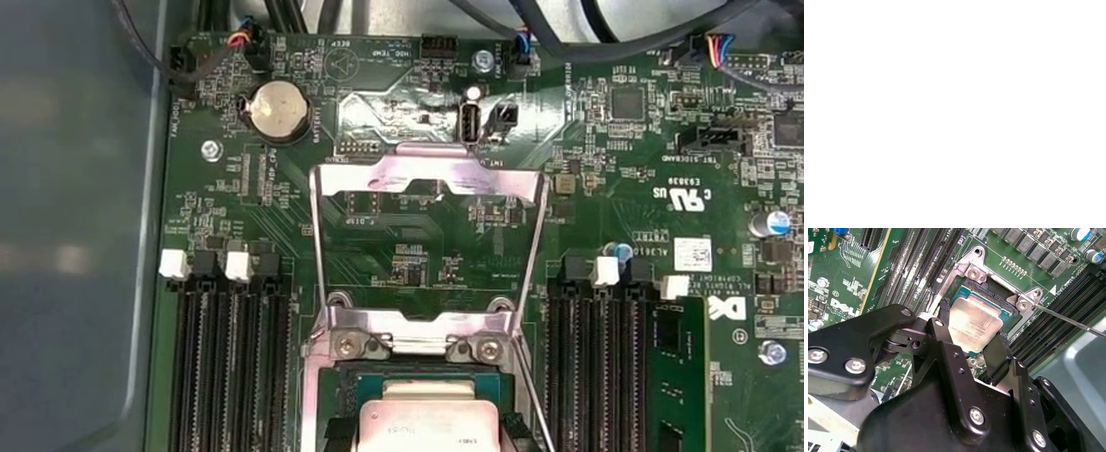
Q: Of the thin metal rod at column 1068, row 320 and the spot at column 954, row 419, which lies nearer to the camera?
(A) the spot at column 954, row 419
(B) the thin metal rod at column 1068, row 320
A: A
Q: Tell which is farther away: the spot at column 887, row 321 or the cpu at column 973, row 323.
(A) the cpu at column 973, row 323
(B) the spot at column 887, row 321
A: A
Q: distance camera the spot at column 849, row 294
Roughly is fine.
A: 6 in
Q: What's the straight distance from the spot at column 891, row 394 over to the thin metal rod at column 1068, row 320?
(A) 2 in
(B) 1 in
(C) 4 in
(D) 8 in
A: D
Q: Distance from camera: which is greater, the spot at column 940, row 419 or the spot at column 974, row 236?
(A) the spot at column 974, row 236
(B) the spot at column 940, row 419
A: A
Q: The spot at column 1044, row 269 nearer to the lens than the spot at column 891, row 394?
(A) No
(B) Yes
A: B
Q: How far from the cpu at column 973, row 323 is the spot at column 940, row 419?
(A) 2 in
(B) 4 in
A: B
